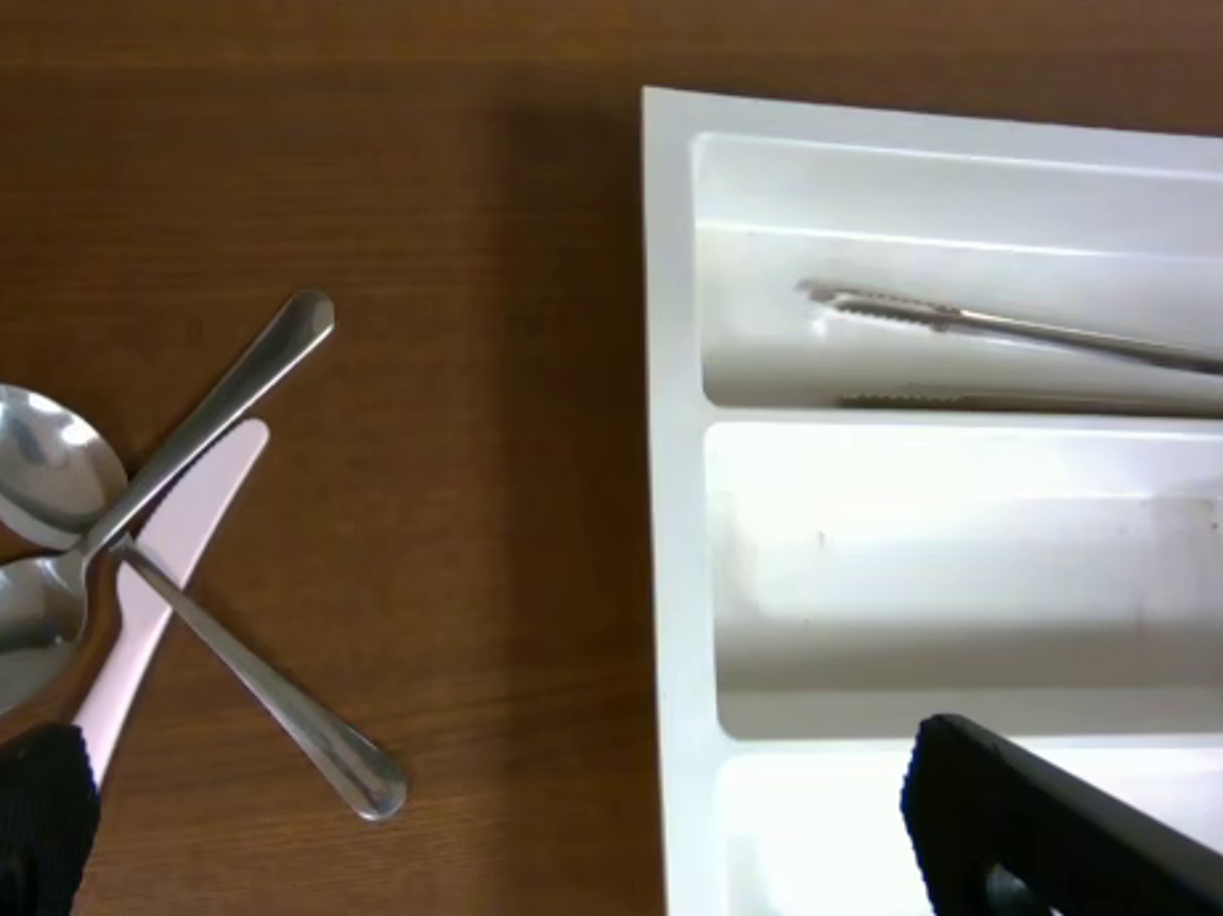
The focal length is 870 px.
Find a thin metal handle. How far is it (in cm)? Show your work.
Pixel: (359, 768)
Edges: (134, 545), (397, 808)
Apparent size = sqrt((397 - 134)^2 + (808 - 545)^2) = 372 px
Real size: about 12.3 cm
Distance from the camera = focal length * real size / apparent size = 870 * 12.3 / 372 = 28.8 cm
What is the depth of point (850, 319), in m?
0.341
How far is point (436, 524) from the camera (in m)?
0.305
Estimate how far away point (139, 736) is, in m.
0.278
